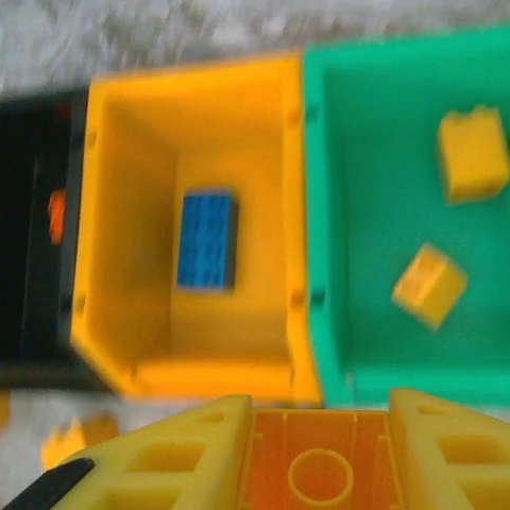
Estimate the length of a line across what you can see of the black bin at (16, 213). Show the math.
True size ≈ 17.5 cm
Edges: (20, 99), (41, 388)
Size in pixels = √((41 − 20)² + (388 − 99)²) = 290 px
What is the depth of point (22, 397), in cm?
29.9
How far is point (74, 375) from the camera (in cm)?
24.4
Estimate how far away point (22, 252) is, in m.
0.31
